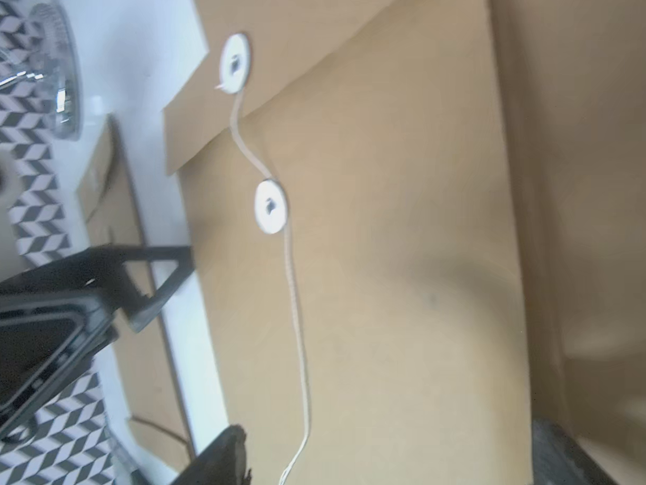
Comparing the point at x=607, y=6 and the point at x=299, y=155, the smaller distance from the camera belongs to the point at x=607, y=6.
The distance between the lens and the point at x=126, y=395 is 504 mm.
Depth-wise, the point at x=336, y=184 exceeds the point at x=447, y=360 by 25 mm.
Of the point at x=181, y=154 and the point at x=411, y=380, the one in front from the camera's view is the point at x=411, y=380.
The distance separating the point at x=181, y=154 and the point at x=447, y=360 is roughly 210 mm.
